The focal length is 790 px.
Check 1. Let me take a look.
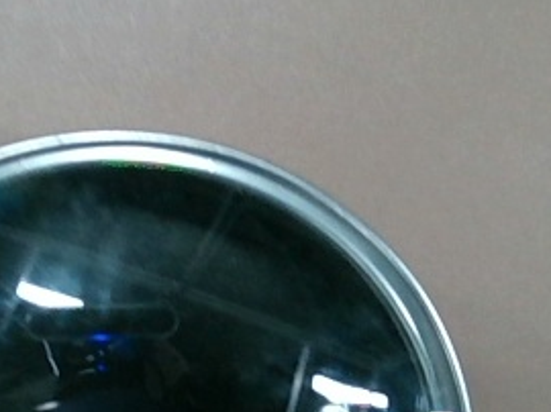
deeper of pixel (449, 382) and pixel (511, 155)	Pixel (511, 155)
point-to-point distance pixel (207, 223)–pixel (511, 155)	5.5 inches
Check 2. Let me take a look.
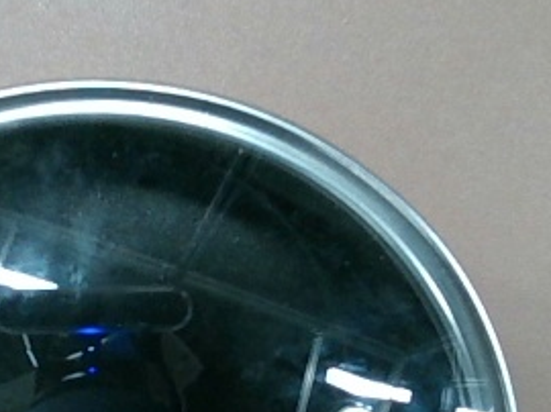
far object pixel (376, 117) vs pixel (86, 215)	Pixel (376, 117)
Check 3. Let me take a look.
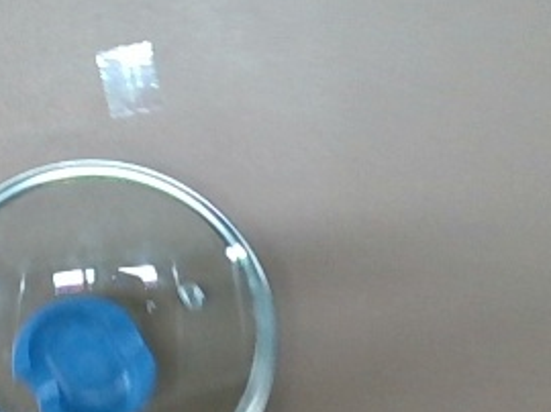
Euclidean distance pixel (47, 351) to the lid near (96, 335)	0.9 inches
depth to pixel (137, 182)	14.3 inches
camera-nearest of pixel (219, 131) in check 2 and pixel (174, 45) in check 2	Pixel (219, 131) in check 2
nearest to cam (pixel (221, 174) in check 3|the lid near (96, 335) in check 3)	The lid near (96, 335) in check 3
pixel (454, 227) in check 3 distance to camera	15.1 inches
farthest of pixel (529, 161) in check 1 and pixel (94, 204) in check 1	Pixel (529, 161) in check 1
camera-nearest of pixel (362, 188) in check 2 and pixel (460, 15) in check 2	Pixel (362, 188) in check 2
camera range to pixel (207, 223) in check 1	7.2 inches
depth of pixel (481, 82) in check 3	14.9 inches
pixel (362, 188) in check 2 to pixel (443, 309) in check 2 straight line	1.2 inches
